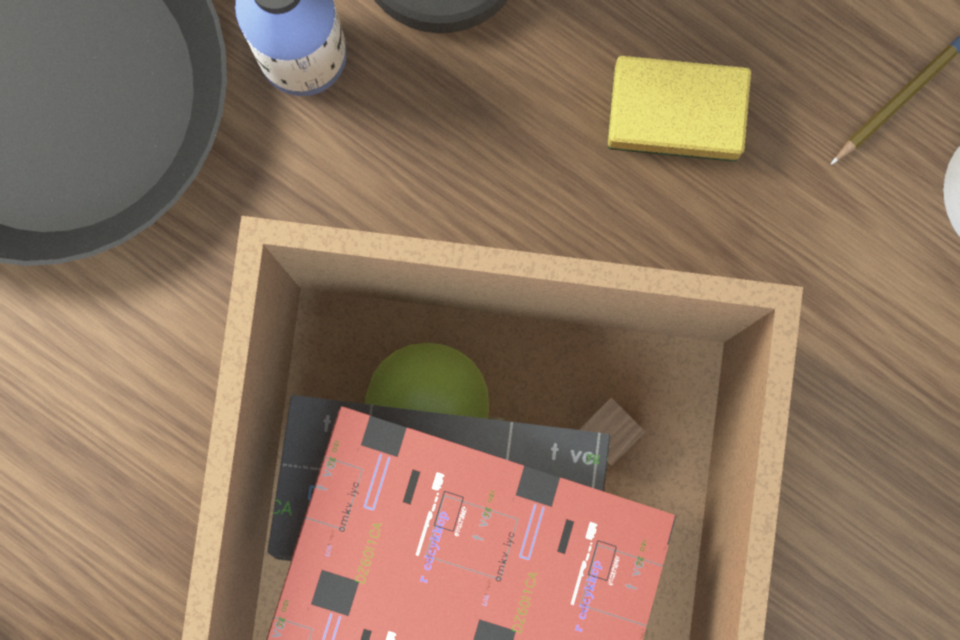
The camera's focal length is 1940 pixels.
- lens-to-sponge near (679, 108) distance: 1.22 m
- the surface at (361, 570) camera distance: 1.06 m
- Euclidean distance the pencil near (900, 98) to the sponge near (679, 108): 0.15 m
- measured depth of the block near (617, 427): 1.20 m
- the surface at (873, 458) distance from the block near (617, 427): 0.17 m
